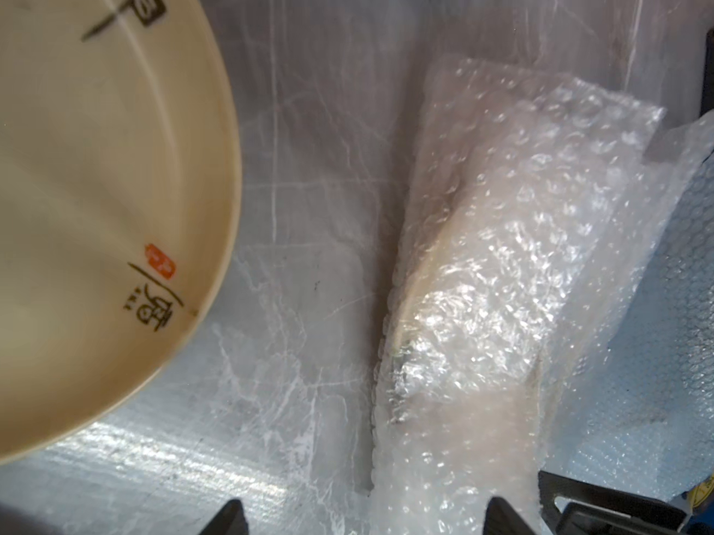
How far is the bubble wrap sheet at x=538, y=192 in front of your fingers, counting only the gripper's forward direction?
3.4 inches
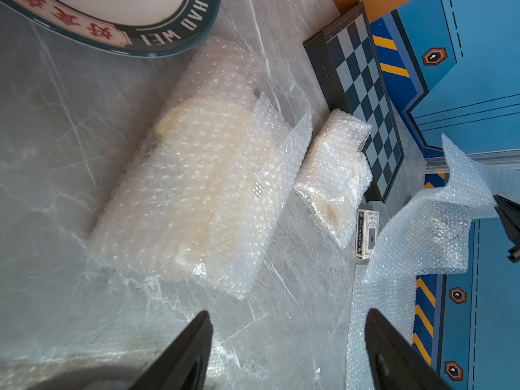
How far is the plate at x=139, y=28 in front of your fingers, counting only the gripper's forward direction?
6.5 inches
